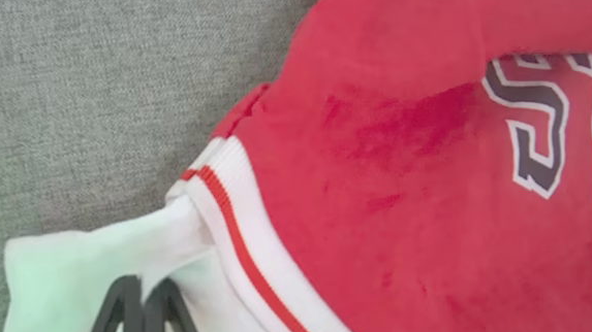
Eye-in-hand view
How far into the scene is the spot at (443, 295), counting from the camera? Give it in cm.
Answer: Approximately 15.0 centimeters.
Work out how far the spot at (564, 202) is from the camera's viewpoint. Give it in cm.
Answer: Approximately 17.2 centimeters.
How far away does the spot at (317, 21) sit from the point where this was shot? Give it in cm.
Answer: Approximately 14.0 centimeters.
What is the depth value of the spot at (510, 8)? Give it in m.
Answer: Approximately 0.167 meters.
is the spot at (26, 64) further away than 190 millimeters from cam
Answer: No.
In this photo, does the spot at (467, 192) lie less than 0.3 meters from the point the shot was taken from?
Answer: Yes.
